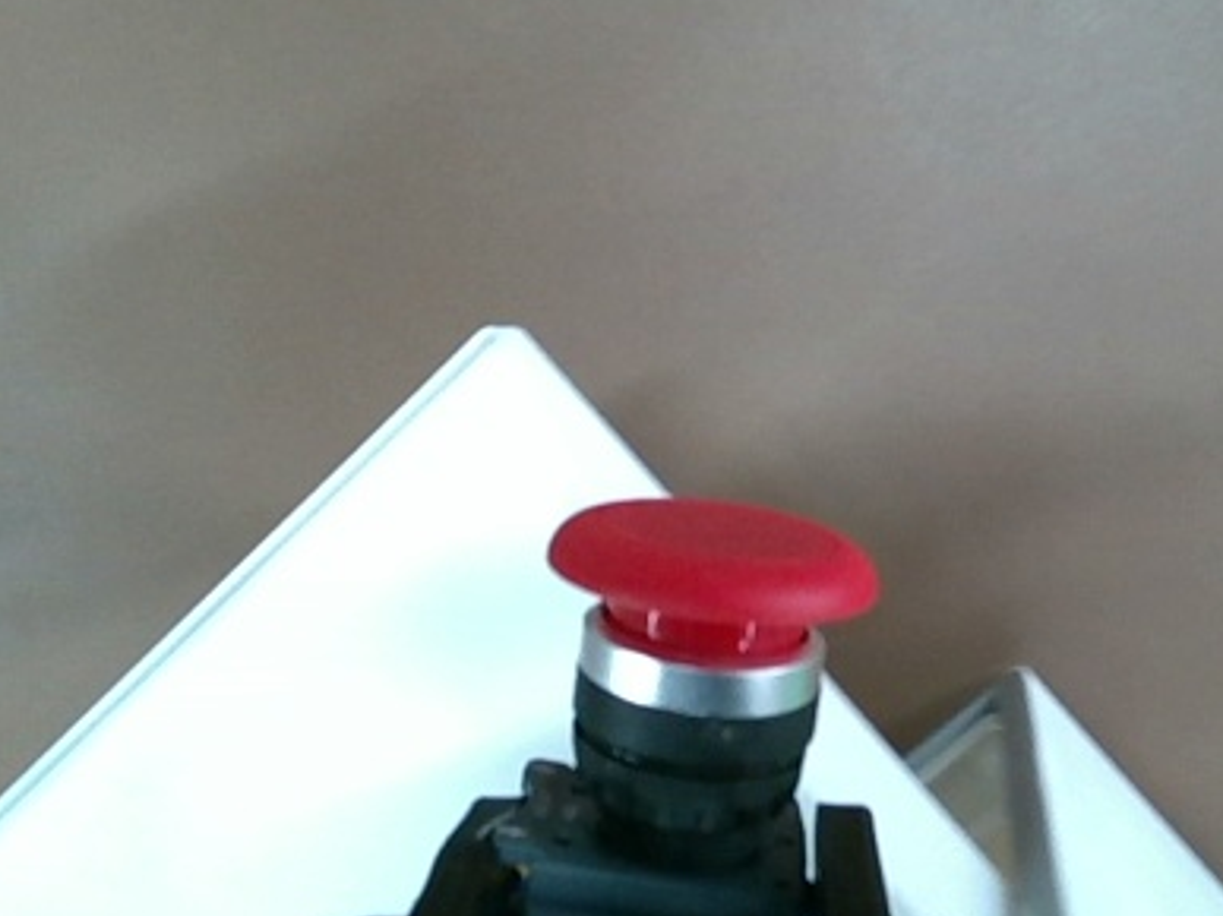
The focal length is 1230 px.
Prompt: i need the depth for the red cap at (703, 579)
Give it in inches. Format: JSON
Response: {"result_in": 5.6}

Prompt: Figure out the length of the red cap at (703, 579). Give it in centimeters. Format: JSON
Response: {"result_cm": 3.8}

